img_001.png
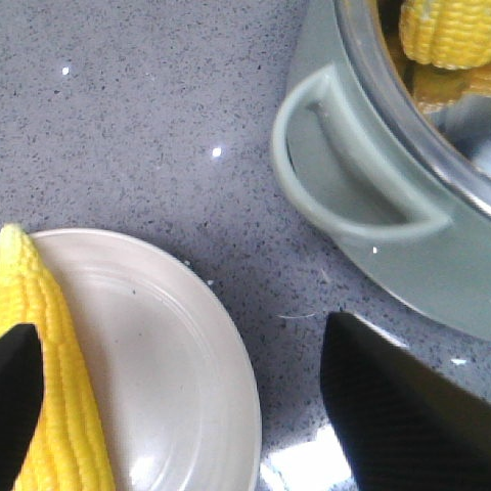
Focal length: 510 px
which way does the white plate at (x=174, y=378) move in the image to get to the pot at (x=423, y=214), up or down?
up
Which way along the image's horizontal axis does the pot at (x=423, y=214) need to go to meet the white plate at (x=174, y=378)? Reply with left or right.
left
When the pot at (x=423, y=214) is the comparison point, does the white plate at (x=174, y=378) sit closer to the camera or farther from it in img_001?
farther
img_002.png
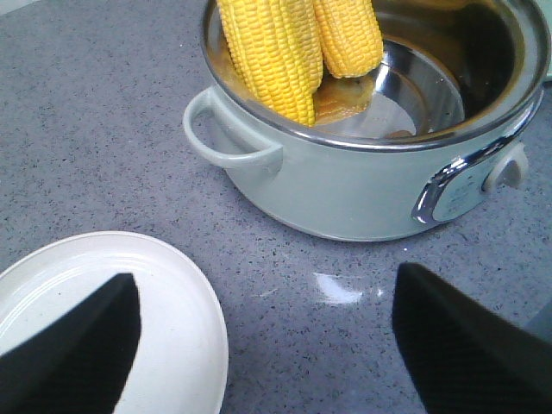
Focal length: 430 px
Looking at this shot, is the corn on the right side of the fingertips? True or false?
true
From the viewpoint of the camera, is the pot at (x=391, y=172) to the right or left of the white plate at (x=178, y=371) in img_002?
right
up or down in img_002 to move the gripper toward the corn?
up
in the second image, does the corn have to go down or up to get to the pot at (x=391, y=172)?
down
